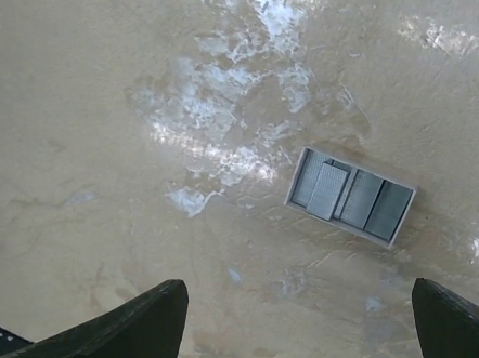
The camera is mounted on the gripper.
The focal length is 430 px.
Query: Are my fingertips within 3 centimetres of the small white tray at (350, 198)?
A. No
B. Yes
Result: A
